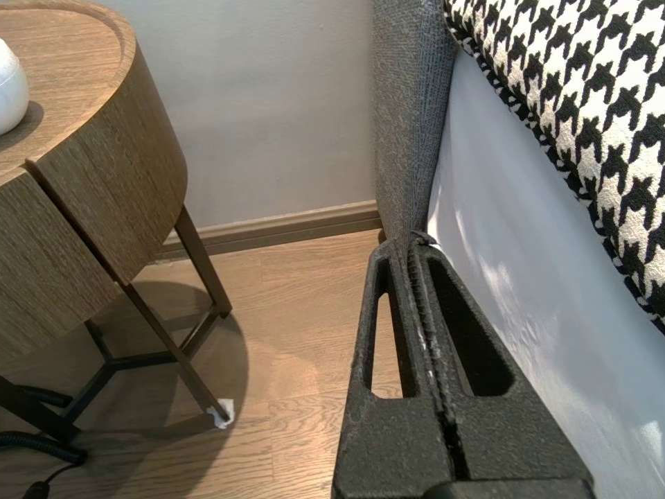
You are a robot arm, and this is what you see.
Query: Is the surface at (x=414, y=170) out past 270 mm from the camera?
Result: yes
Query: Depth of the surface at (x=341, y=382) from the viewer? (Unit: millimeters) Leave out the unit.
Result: 811
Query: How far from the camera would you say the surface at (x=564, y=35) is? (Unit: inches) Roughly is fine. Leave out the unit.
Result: 10
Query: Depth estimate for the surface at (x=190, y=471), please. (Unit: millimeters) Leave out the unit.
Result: 727
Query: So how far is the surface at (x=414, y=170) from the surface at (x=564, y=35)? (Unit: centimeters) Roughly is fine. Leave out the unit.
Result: 32
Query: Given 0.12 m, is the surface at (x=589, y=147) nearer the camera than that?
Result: no
